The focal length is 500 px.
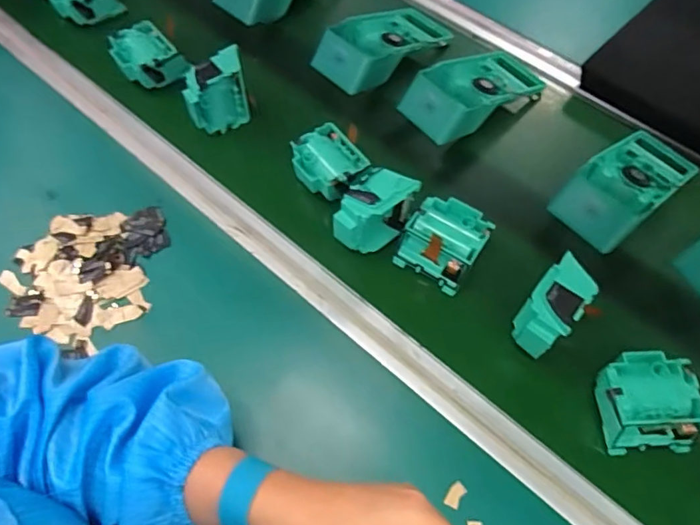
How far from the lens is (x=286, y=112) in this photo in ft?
2.147

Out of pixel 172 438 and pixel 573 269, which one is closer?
pixel 172 438

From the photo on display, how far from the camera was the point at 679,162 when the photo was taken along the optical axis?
58.6 cm

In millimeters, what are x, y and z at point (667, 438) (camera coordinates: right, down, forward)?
(270, 151, 417)

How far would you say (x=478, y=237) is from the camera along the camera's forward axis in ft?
1.618

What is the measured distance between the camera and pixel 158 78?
2.038ft

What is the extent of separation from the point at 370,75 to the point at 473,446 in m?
0.436

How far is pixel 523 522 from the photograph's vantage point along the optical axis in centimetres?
39.2

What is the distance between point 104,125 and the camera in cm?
60.1

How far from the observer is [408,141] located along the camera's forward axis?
1.991 ft

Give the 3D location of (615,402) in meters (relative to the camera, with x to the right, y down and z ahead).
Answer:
(0.221, 0.118, 0.410)

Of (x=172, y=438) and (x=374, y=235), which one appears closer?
(x=172, y=438)

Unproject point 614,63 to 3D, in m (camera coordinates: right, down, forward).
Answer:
(0.327, -0.244, 0.638)

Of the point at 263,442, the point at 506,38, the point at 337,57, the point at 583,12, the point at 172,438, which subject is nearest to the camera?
the point at 172,438

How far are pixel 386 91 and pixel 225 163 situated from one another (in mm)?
224

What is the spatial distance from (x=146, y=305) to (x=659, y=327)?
511 millimetres

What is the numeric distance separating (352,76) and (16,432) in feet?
1.618

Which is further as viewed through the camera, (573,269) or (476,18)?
(476,18)

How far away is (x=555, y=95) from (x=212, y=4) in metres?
0.466

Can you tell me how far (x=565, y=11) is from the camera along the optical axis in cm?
106.5

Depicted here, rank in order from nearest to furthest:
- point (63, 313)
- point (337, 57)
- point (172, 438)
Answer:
point (172, 438) → point (63, 313) → point (337, 57)

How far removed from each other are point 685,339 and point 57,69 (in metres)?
0.788

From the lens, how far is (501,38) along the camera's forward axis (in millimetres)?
721
